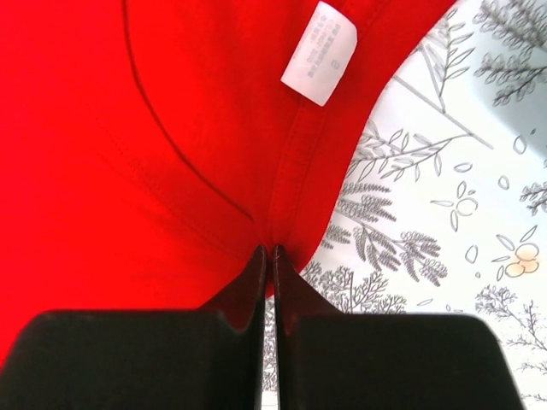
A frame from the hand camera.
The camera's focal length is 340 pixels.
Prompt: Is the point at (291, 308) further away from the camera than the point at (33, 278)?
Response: no

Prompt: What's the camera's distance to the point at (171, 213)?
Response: 145 mm

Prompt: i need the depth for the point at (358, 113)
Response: 123 mm

